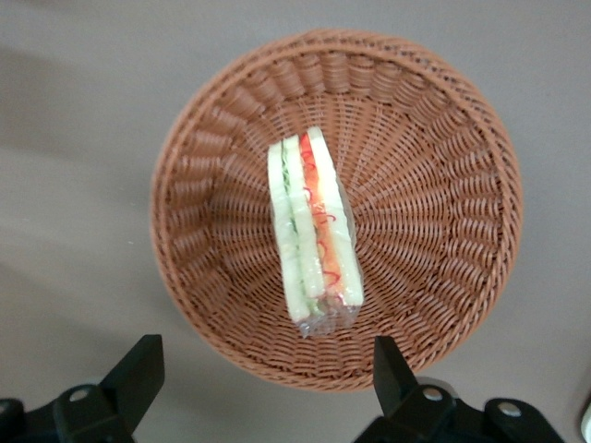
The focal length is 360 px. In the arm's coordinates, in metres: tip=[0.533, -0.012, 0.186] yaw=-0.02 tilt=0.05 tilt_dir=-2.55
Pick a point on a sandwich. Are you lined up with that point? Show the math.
Sandwich: pixel (314, 230)
Going straight down, the gripper lands at: (282, 289)
Gap right in the image ≈ 0.021 m
Gap up in the image ≈ 0.033 m
Image right, in the arm's axes = (cos(yaw), sin(yaw)) = (cos(-0.02), sin(-0.02)) = (1.000, -0.020)
Image up, in the arm's axes = (-sin(yaw), cos(yaw)) = (0.020, 1.000)
Move = gap right × image right + gap up × image up = 0.021 × (1.000, -0.020) + 0.033 × (0.020, 1.000) = (0.022, 0.033) m
New position = tip + move = (0.533, -0.012) + (0.022, 0.033) = (0.555, 0.021) m
Length of the move = √(0.022² + 0.033²) = 0.040 m
Lined up (within 0.02 m)? 0.040 ≥ 0.02, so no
